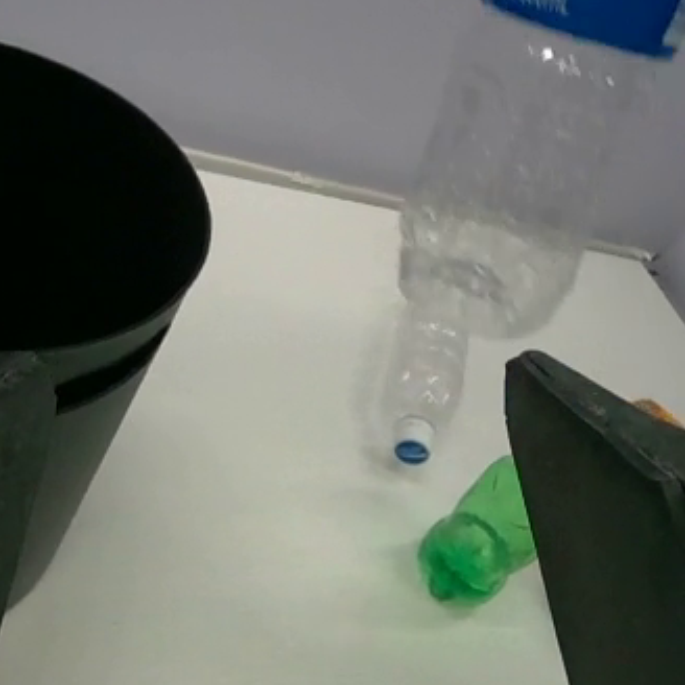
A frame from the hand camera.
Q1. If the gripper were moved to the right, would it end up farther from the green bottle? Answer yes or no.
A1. No

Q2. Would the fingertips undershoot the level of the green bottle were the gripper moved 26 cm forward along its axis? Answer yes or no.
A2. No

